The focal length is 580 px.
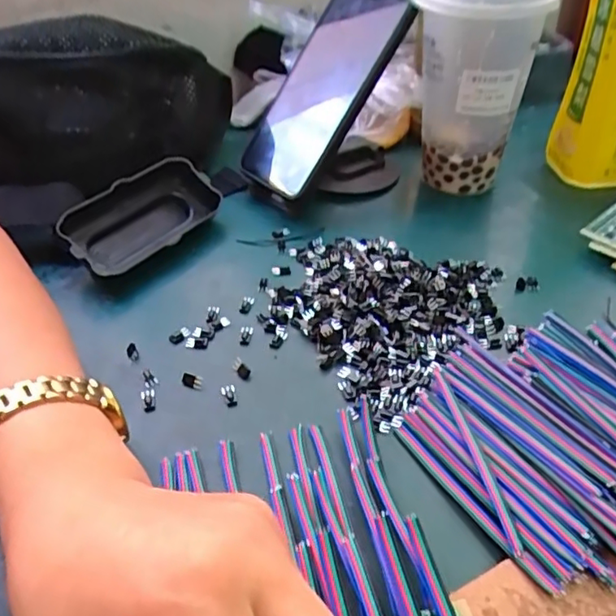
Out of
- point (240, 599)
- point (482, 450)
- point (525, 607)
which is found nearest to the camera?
point (240, 599)

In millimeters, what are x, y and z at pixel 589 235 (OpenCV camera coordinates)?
(181, -47, 374)

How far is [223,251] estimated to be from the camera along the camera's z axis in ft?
1.318

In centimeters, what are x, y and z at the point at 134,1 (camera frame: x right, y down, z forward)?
(-15.0, -26.5, 50.2)

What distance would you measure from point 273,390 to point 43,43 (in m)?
0.304

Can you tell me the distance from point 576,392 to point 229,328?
0.186m

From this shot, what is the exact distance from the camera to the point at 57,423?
8.81 inches

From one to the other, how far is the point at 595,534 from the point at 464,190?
28.0 centimetres

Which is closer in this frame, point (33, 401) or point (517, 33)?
point (33, 401)

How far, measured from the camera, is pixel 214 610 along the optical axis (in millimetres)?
152

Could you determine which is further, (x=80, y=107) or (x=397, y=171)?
(x=397, y=171)

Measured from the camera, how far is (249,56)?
22.58 inches

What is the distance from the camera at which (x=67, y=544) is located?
6.83 inches

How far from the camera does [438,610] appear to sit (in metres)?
0.210

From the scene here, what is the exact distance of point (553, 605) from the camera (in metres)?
0.212

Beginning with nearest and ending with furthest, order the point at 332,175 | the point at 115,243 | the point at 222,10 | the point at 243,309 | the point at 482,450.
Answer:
the point at 482,450 < the point at 243,309 < the point at 115,243 < the point at 332,175 < the point at 222,10

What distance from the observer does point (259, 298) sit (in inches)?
14.04

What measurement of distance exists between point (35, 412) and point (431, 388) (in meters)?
0.182

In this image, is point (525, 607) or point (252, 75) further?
point (252, 75)

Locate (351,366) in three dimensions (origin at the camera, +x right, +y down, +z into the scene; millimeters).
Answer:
(23, 31, 310)

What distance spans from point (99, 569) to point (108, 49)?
0.365 meters

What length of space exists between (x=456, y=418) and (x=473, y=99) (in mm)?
223

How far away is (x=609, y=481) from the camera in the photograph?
0.235 metres
